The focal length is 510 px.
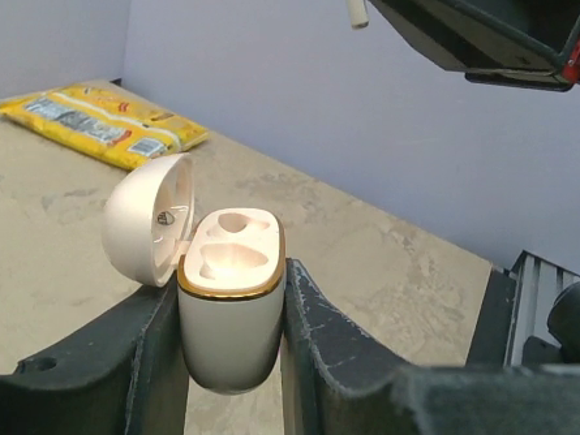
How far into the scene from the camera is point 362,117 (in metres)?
0.74

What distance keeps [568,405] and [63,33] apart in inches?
34.10

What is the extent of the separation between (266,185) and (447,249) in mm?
255

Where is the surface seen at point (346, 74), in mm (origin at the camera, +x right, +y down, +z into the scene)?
(80, -205, 725)

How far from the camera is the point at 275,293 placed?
0.11 meters

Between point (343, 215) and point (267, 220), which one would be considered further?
point (343, 215)

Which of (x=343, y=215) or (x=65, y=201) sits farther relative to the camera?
(x=343, y=215)

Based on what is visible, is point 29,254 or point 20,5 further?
point 20,5

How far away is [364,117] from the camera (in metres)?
0.74

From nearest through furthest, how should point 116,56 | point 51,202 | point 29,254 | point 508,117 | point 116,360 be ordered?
1. point 116,360
2. point 29,254
3. point 51,202
4. point 508,117
5. point 116,56

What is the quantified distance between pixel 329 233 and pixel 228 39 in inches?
14.55

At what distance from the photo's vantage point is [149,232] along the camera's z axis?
101 mm

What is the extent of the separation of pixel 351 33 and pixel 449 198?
27.0 cm

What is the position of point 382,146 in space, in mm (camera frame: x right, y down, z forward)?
(134, -104, 741)

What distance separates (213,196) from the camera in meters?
0.64

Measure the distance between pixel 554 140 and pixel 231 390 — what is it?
2.116 feet

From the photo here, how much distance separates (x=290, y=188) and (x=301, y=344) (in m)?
0.62

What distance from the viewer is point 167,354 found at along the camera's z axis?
0.312 ft

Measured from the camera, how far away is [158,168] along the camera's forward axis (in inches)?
4.68

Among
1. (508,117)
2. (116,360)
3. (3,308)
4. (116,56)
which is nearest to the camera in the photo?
(116,360)

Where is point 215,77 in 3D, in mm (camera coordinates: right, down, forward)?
(-123, -232, 827)

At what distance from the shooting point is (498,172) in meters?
0.68

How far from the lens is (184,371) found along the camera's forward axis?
0.380 feet
